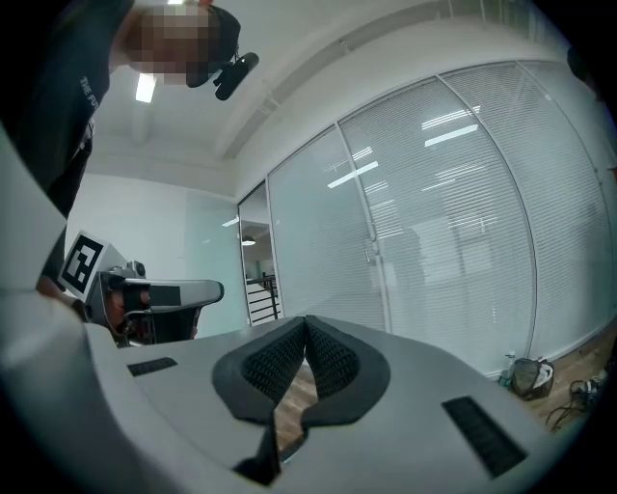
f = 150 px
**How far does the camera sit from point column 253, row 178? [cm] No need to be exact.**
~212 cm

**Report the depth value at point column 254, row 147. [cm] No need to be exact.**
~221 cm

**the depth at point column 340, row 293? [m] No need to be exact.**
~1.17 m

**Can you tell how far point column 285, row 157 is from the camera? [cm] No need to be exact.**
~162 cm

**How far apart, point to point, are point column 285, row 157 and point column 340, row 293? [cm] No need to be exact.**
~163 cm

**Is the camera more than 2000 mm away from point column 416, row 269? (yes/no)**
no

